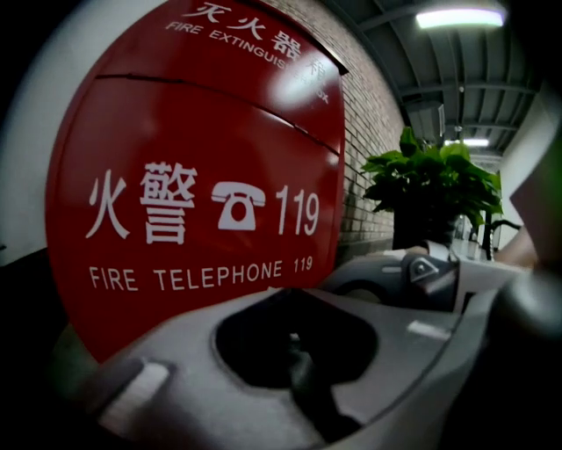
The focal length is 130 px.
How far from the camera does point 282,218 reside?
0.452 ft

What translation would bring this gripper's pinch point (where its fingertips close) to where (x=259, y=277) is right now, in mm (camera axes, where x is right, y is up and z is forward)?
(-34, -2, 21)

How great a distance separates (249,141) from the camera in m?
0.106

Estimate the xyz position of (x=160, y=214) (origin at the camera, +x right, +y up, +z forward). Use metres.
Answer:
(-0.089, 0.006, 0.075)

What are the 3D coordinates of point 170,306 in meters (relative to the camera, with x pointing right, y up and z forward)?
(-0.097, -0.071, 0.082)

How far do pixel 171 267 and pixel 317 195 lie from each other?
169 mm

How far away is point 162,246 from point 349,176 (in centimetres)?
65.0

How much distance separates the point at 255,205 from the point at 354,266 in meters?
0.105

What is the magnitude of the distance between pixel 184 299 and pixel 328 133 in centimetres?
25.8

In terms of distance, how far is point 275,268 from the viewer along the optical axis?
14.1cm

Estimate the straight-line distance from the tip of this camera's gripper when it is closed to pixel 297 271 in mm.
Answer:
53

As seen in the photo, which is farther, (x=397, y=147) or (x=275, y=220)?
(x=397, y=147)

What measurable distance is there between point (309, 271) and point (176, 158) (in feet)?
0.620

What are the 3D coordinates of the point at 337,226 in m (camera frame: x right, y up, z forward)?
(0.084, -0.004, 0.201)

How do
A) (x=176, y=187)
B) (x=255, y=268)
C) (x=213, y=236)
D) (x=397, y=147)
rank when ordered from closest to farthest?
(x=176, y=187) < (x=213, y=236) < (x=255, y=268) < (x=397, y=147)

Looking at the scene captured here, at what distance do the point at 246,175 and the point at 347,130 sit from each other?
2.129 ft

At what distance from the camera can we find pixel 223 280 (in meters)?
0.110

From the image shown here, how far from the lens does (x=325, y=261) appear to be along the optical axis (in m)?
0.194

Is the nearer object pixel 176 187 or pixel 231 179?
pixel 176 187

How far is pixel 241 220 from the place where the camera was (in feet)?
0.371

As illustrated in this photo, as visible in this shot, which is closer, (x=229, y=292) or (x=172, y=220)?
(x=172, y=220)

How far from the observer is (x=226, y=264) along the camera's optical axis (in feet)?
0.360

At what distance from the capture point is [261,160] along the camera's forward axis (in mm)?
115

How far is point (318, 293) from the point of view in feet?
0.315

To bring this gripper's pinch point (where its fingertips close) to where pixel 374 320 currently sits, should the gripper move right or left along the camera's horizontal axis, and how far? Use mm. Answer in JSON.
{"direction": "right", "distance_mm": 32}

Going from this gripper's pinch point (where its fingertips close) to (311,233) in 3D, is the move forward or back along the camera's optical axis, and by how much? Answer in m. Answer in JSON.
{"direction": "forward", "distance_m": 0.057}

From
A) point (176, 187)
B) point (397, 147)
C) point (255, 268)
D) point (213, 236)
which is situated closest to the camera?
point (176, 187)
